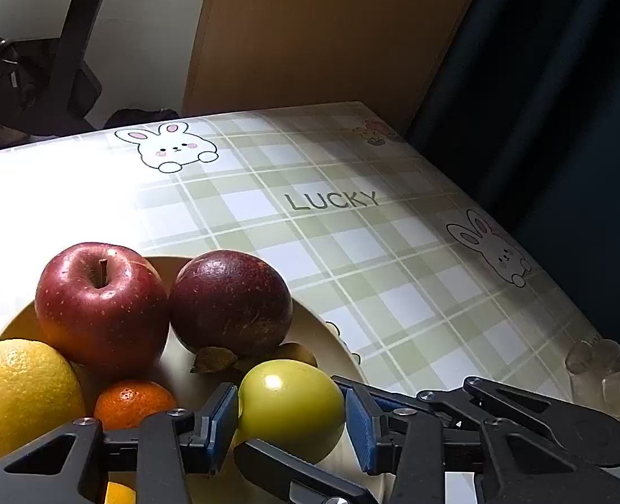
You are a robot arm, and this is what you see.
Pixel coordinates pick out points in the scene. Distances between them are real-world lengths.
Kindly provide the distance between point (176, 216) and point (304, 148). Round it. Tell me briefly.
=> Looks like 6 inches.
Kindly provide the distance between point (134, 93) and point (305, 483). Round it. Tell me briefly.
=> Looks like 47 inches.
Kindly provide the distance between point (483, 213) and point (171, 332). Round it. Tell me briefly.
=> Looks like 14 inches.
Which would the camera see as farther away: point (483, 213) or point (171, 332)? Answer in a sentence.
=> Point (483, 213) is deeper.
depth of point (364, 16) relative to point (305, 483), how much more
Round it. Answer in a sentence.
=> Point (364, 16) is farther by 14 inches.
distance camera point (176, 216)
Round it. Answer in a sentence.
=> I'd estimate 11 inches.
